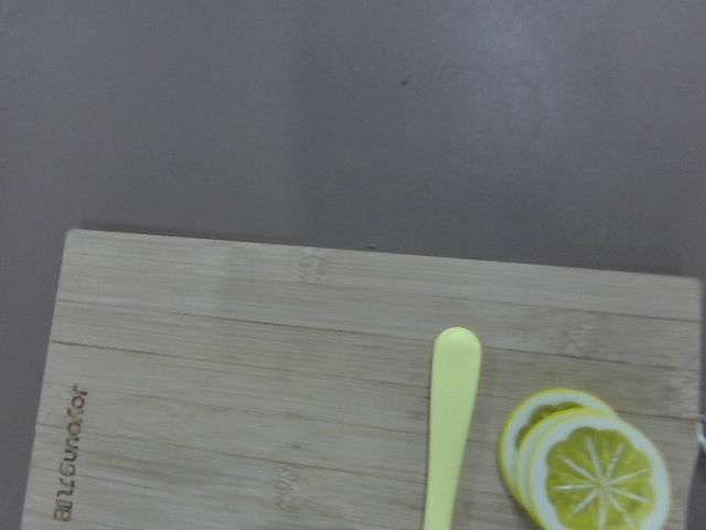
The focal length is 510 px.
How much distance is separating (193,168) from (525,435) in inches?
8.88

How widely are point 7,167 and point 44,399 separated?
0.14 metres

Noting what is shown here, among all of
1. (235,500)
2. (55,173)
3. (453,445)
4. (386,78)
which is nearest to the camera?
(453,445)

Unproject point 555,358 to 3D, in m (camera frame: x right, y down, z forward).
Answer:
(0.095, 0.045, 0.240)

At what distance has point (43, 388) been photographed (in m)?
0.29

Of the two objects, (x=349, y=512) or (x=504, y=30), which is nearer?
(x=349, y=512)

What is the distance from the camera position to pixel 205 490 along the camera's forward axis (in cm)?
26.7

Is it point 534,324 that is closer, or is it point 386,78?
point 534,324

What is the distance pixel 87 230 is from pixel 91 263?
2.1 cm

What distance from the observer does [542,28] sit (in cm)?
27.4

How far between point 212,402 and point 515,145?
21.0cm

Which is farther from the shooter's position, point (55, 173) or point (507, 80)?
point (55, 173)

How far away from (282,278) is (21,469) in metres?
0.19

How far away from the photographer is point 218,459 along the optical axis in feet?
0.88

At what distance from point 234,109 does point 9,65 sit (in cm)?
15.4

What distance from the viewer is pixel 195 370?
0.904 feet

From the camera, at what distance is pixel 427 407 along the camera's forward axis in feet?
0.83

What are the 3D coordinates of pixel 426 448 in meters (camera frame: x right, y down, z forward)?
(0.036, 0.091, 0.252)

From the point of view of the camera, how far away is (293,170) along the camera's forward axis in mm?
288

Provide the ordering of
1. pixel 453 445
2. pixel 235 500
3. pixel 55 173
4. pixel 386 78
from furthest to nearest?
pixel 55 173 > pixel 386 78 > pixel 235 500 > pixel 453 445

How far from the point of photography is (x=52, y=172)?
0.31 metres

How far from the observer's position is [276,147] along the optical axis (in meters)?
0.29

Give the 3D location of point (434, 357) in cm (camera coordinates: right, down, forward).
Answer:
(3.9, 4.6, 24.9)
